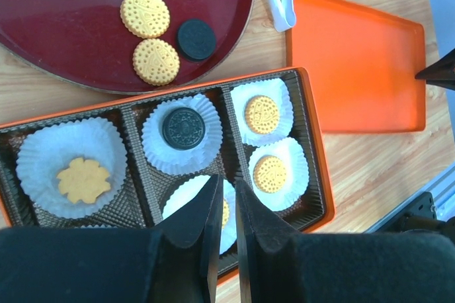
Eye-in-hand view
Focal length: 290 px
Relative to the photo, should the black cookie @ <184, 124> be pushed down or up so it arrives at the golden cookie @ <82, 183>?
Down.
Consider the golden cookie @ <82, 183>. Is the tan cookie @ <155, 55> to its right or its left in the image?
Right.
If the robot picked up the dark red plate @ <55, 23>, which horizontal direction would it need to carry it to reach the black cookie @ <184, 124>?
Right.
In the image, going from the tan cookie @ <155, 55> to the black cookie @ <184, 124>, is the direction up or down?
Down.
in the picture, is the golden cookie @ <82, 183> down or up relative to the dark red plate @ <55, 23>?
Down.
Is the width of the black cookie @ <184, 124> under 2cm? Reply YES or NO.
NO.
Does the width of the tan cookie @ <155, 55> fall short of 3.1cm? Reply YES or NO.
NO.
